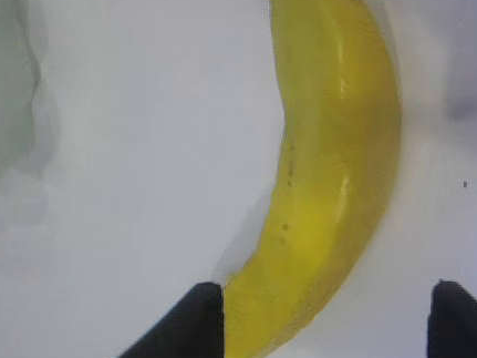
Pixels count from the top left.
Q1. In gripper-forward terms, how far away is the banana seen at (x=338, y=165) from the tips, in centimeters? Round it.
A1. 5 centimeters

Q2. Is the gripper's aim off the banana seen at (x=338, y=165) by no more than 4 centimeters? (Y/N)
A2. Y

